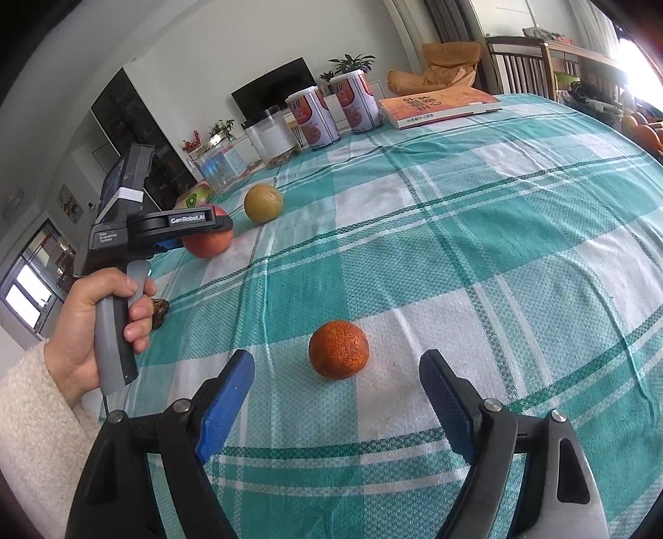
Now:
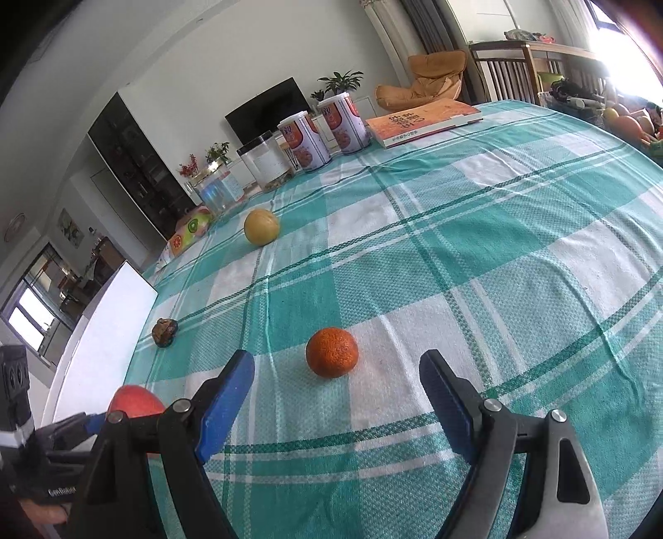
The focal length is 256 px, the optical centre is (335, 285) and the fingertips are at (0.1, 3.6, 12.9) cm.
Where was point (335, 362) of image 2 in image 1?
[343, 363]
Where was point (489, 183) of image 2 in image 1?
[512, 174]
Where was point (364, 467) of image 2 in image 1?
[370, 482]
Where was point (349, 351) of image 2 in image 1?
[359, 351]
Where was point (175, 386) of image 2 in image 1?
[163, 373]
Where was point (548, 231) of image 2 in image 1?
[574, 231]
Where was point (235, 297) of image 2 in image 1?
[231, 277]
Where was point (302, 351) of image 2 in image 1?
[303, 345]
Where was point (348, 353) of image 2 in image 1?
[359, 353]
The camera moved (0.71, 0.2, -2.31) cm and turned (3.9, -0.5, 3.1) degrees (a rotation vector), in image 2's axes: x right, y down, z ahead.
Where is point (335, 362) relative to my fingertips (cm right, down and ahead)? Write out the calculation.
Same point in image 1: (343, 363)
Lens distortion: small
With the camera's turn undone = (343, 363) rotated by (-3.9, 0.5, -3.1) degrees = (350, 382)
Parallax in y = 382 - 362 = 20 px
Pixels from centre = 382 - 285 = 97 px
Depth = (focal length · move down - pixels from centre · move ahead) / parallax = (256 · 0.2 - 97 · (-2.31)) / 20 = (51.2 - (-224.07)) / 20 = 275.27 / 20 = 13.8 cm
Right of the camera = (x - centre x) · depth / focal length = (335 - 335) · 13.8 / 256 = 0.0 cm
Down from the camera = (y - centre y) · depth / focal length = (362 - 285) · 13.8 / 256 = 4.2 cm
From the fingertips = (right, down, depth) - fingertips = (0.0, 4.2, 13.8) - (0.1, 3.6, 12.9) = (-0.1, 0.6, 0.9) cm
Would the fingertips close on that exact spot? maybe
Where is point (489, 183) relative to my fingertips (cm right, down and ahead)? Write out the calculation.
Same point in image 1: (512, 174)
Lens distortion: too large to triangulate
Estimated depth ≈ 21.5 cm
Right of the camera ≈ 16.0 cm
Down from the camera ≈ -10.5 cm
From the fingertips = (right, down, depth) - fingertips = (16.0, -10.5, 21.5) - (0.1, 3.6, 12.9) = (15.9, -14.1, 8.6) cm
Would the fingertips close on that exact spot? no
